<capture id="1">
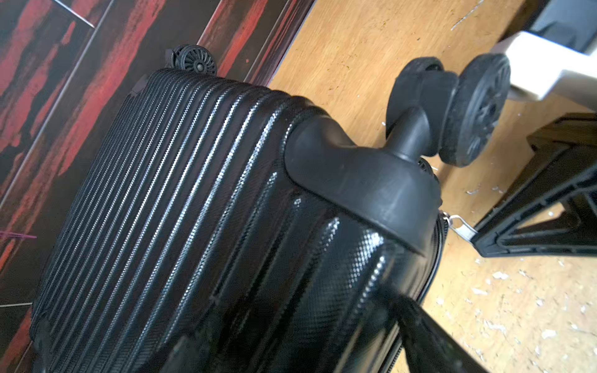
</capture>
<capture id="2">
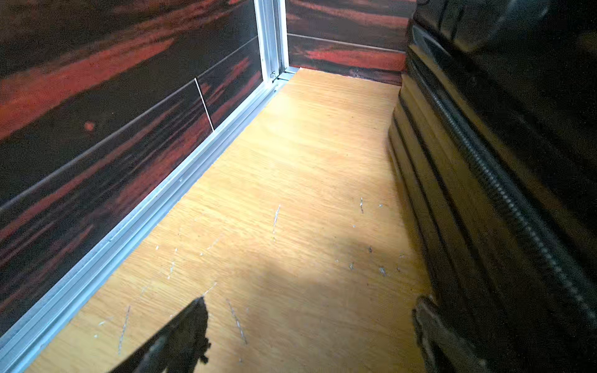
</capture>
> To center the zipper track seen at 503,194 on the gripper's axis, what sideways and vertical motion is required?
Go 8.1 cm to the right and 4.8 cm up.
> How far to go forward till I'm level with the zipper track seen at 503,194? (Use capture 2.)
Around 1.0 cm to go.
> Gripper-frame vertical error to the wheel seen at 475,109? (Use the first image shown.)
You need 7.7 cm up.
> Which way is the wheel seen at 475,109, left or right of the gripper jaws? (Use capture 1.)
Right, as far as I can tell.
